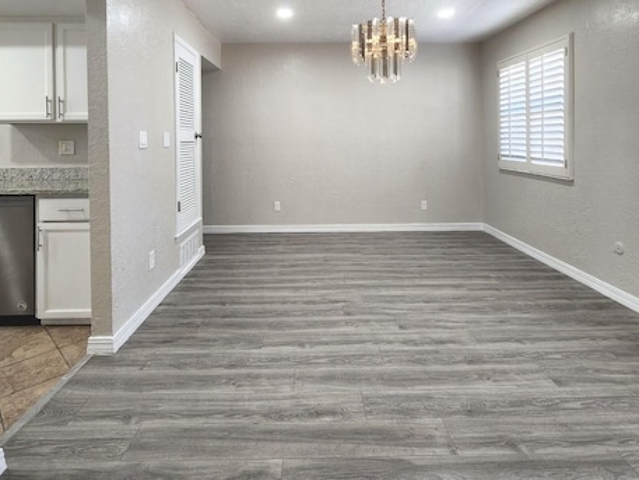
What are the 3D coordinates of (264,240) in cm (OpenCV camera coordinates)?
(-67, 0, 790)

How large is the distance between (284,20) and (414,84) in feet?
7.70

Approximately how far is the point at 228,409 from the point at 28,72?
310 centimetres

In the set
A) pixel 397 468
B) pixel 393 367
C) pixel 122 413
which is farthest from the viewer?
pixel 393 367

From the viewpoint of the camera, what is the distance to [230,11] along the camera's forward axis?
6.24 metres

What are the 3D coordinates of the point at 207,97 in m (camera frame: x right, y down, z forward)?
(-1.46, -1.85, 8.39)

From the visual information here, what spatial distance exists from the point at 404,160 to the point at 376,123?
606 millimetres

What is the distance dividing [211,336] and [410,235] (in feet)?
15.5

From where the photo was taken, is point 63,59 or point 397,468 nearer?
point 397,468

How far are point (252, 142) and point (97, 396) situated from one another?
591 cm

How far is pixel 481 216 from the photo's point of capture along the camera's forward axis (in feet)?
28.2

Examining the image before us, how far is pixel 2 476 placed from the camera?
2.16 metres

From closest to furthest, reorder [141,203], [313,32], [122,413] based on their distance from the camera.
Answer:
[122,413]
[141,203]
[313,32]

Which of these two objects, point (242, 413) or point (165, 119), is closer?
point (242, 413)

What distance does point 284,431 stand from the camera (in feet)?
8.26

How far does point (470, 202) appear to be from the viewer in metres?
8.61

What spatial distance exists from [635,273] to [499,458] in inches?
105

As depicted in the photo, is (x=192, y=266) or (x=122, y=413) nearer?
(x=122, y=413)

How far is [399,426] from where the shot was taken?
2.56 m

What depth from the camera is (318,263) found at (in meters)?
6.28

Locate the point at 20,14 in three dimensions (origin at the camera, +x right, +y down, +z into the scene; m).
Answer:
(-2.09, -1.57, 4.50)

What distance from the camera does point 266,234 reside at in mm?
8374

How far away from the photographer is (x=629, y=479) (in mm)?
2114
